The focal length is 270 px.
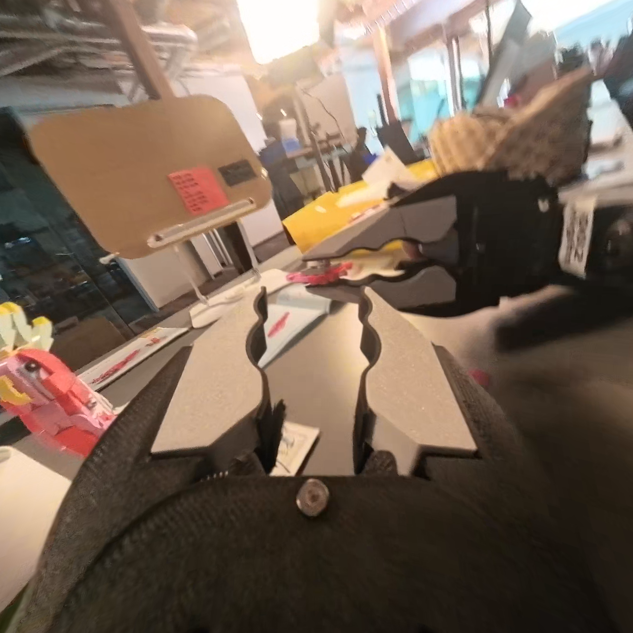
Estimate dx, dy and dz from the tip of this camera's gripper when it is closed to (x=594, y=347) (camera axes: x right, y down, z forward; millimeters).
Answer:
(200, 37, 38)

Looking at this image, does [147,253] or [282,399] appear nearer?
[282,399]

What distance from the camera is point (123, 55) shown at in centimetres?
303.3

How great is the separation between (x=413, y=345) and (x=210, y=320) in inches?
18.55

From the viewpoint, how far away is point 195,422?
0.222 ft

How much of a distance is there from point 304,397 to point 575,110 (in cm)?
65.6

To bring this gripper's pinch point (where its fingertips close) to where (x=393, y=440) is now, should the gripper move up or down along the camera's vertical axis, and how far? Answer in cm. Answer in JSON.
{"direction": "down", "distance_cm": 4.7}

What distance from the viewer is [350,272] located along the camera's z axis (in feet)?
1.525

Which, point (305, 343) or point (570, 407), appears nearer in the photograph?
point (570, 407)

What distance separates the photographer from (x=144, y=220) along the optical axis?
45.6 cm

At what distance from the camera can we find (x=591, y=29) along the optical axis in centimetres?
357.8

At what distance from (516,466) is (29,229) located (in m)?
5.129

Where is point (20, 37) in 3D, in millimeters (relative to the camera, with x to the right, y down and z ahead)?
(-2589, -2444, 2326)

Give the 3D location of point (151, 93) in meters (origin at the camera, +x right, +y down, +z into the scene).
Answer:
(-1.524, -2.061, 2.457)

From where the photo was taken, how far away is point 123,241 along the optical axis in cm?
43.9

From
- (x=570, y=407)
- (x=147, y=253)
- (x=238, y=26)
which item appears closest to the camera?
(x=570, y=407)

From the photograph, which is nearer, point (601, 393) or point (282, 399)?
point (601, 393)

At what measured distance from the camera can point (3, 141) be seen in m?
2.914

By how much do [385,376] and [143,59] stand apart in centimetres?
353.3

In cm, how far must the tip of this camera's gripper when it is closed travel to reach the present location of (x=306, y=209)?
58.6

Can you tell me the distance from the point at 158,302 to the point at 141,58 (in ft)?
8.605

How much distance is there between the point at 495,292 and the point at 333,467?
0.160 m

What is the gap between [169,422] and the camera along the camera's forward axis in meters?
0.067

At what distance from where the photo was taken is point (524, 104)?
1.540m

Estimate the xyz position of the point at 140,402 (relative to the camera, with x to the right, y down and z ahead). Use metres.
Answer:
(-0.048, 0.024, 0.073)

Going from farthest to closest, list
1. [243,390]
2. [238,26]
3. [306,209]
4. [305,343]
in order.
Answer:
[238,26]
[306,209]
[305,343]
[243,390]

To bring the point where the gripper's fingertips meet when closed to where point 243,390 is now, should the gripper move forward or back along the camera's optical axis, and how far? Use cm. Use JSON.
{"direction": "back", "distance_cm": 7.6}
